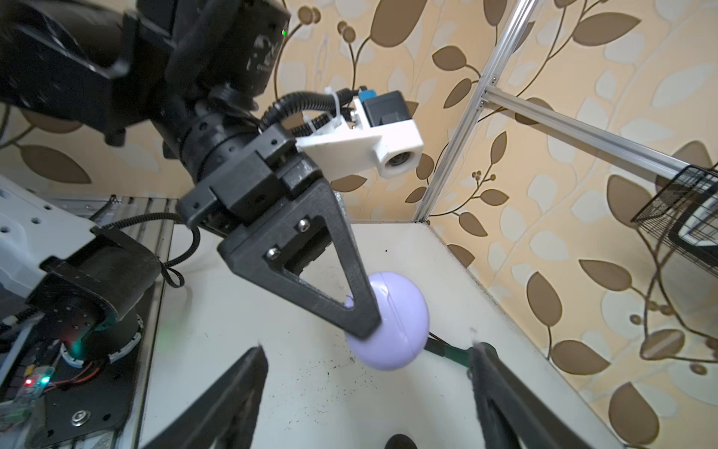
**Question:** 3.5 inches forward along the gripper axis — would that still leave it short of the case at pixel (392, 323)? Return a boolean.
**Answer:** False

**Question:** Please say if the case at pixel (392, 323) is on the left or right of the tool.
**Answer:** My answer: right.

